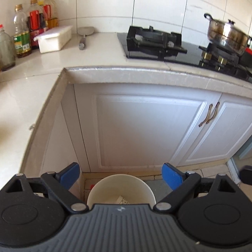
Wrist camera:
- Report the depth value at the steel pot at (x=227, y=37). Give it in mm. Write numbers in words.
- five hundred eight millimetres
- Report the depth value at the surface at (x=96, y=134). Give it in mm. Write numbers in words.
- six hundred thirty-eight millimetres
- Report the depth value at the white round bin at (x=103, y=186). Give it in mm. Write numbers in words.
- five hundred twenty-nine millimetres
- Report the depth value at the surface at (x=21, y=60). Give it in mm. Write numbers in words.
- four hundred four millimetres
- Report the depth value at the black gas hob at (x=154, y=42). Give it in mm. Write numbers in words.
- five hundred twenty-seven millimetres
